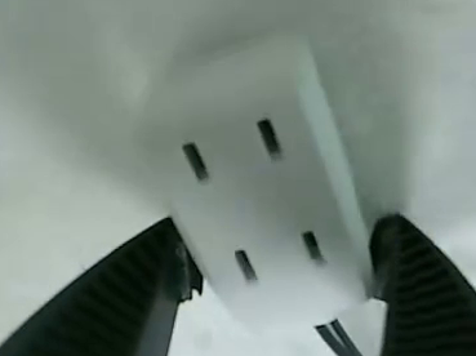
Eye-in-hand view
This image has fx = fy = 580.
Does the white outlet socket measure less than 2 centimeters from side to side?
no

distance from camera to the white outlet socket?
10.0 centimeters

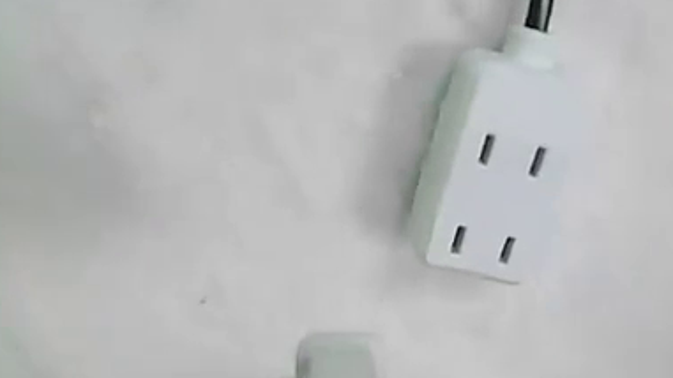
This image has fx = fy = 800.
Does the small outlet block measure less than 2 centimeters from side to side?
no

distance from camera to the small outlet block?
18.2 centimeters

